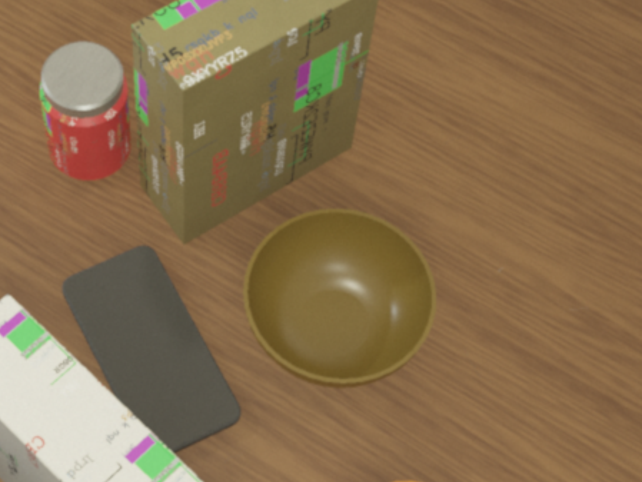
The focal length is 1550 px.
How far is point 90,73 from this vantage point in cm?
108.3

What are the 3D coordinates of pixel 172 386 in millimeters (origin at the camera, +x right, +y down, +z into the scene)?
(-104, 102, 1079)

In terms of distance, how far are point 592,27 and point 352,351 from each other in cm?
35.1

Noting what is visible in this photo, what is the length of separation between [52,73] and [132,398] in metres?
0.235

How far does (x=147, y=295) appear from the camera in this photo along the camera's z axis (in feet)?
3.643

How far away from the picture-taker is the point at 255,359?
1.103m

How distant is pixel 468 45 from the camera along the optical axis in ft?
4.076

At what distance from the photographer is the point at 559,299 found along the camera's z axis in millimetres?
1143

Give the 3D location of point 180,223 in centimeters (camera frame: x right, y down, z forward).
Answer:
(-10.1, -1.2, 111.7)

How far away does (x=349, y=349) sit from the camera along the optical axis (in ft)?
3.634

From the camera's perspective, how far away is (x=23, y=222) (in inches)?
44.85

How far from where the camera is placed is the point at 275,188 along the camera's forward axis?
1.160 meters

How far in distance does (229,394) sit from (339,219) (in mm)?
147
